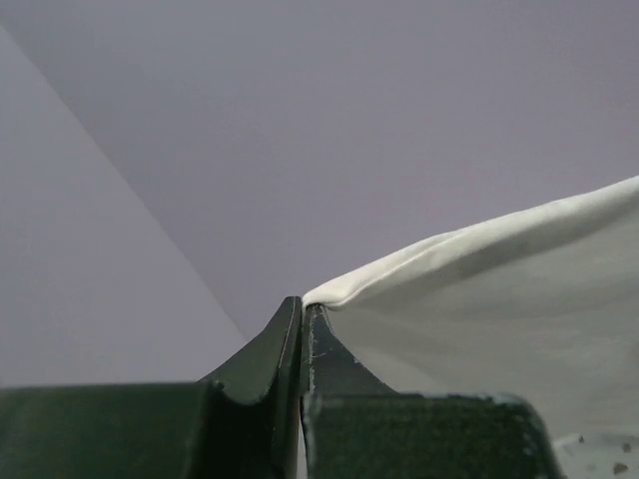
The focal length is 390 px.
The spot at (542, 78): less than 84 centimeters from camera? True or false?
True
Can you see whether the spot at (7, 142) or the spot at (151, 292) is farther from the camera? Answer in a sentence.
Between the spot at (151, 292) and the spot at (7, 142), the one that lies farther from the camera is the spot at (151, 292).
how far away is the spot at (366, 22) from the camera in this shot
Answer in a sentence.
Seen from the camera, the spot at (366, 22) lies at a depth of 48.3 centimeters.
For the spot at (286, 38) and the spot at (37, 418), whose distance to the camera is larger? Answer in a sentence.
For the spot at (286, 38) versus the spot at (37, 418), the deeper object is the spot at (286, 38).
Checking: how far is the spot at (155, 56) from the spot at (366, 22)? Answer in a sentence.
Measured in 3D, the distance from the spot at (155, 56) to the spot at (366, 22) is 26.8 centimeters.
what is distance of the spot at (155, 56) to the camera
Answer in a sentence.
The depth of the spot at (155, 56) is 48.3 centimeters.
